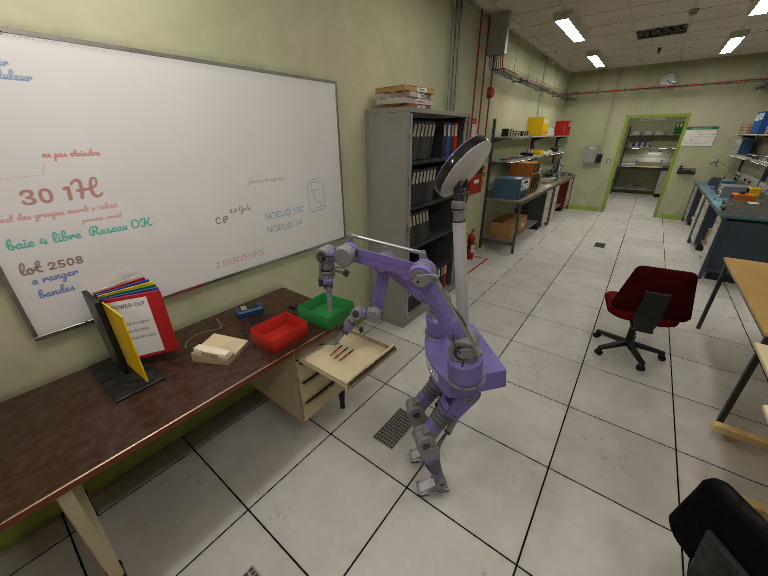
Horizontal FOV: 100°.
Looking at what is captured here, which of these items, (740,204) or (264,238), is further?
(740,204)

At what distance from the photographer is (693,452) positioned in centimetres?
199.0

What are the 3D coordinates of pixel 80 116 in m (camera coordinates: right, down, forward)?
(-1.301, -0.735, 1.391)

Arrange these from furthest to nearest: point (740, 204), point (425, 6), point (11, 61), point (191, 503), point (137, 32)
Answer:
1. point (740, 204)
2. point (425, 6)
3. point (191, 503)
4. point (137, 32)
5. point (11, 61)

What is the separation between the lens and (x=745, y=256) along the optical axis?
406.1 cm

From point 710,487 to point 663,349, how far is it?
256.9 cm

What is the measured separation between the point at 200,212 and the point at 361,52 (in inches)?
70.42

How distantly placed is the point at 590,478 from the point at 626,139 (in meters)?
12.279

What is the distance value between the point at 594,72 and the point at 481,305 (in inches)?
286.91

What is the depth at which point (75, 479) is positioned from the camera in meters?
1.092

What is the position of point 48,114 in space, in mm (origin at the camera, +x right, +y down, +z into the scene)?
(-1362, -704, 1317)

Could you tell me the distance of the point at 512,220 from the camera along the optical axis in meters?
5.573

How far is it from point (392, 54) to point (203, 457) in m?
3.386

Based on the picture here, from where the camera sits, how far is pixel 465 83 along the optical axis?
3.928 metres

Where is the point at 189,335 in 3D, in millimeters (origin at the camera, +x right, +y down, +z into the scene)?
(-1127, 275, 1881)

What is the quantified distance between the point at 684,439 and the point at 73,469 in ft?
10.375

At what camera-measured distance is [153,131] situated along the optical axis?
1.605 meters

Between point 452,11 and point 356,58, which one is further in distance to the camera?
point 452,11

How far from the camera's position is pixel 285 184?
2.275 metres

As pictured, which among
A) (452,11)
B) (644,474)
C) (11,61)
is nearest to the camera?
(11,61)

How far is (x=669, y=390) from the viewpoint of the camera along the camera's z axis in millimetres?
2473

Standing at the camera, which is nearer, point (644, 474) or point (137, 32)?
point (137, 32)

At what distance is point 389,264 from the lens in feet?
4.195
